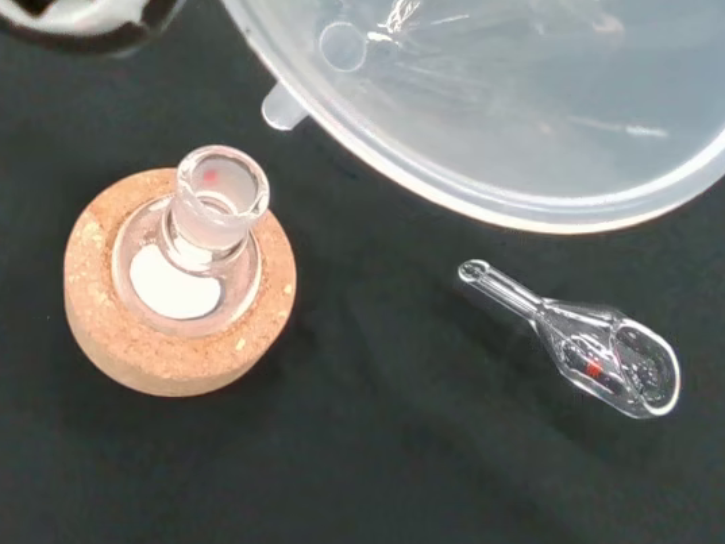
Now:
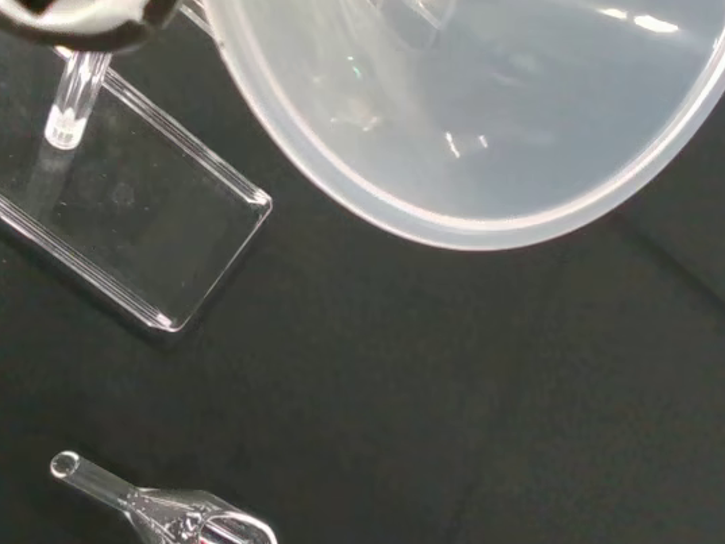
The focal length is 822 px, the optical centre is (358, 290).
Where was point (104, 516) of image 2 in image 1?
[504, 328]
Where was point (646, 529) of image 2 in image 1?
out of view
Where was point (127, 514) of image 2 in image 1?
[531, 323]
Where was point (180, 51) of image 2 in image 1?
out of view
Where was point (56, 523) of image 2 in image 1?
[466, 326]
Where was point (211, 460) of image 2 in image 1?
[597, 281]
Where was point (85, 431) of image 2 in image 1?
[481, 244]
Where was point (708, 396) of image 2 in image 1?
out of view
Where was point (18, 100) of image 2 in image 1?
out of view
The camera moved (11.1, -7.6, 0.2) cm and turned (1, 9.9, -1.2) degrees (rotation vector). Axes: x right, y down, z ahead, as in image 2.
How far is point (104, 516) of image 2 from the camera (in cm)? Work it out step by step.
In image 1: (504, 328)
Lens distortion: small
Without the rotation = (504, 328) rotated by (-1, -9.9, 1.2) degrees = (360, 343)
Shift in x = 360 − 104 = 256 px
Pixels from centre = 360 − 358 = 2 px
Depth = (focal length × move right − pixels from centre × move ahead) ÷ shift = (822 × 11.1 − 2 × 0.2) ÷ 256 = (9124.2 − 0.4) ÷ 256 = 9123.8 ÷ 256 = 35.6 cm
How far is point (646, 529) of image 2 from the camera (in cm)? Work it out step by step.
In image 1: out of view, so can't triangulate
Estimated depth ≈ 50.0 cm
